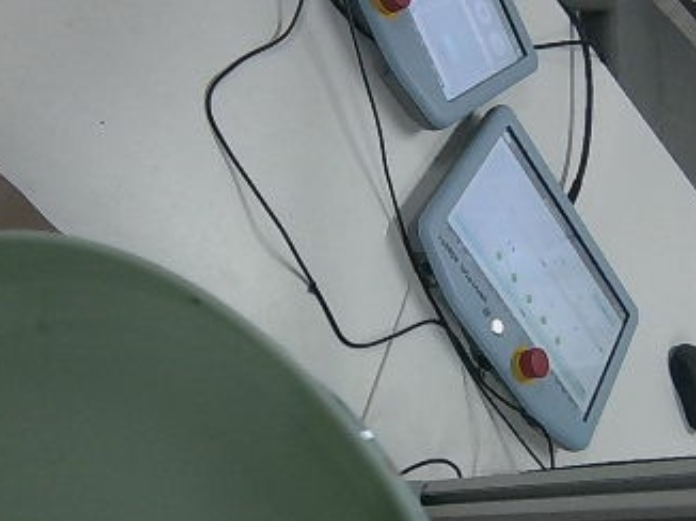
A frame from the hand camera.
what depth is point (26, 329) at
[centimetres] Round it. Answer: ~23 cm.
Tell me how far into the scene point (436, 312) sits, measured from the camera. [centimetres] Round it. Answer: ~88 cm.
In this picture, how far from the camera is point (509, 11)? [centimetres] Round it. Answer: ~101 cm.
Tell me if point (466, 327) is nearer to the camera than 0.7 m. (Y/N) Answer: N.
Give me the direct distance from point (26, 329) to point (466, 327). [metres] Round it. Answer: ~0.66 m.
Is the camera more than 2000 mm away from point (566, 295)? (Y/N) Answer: N.
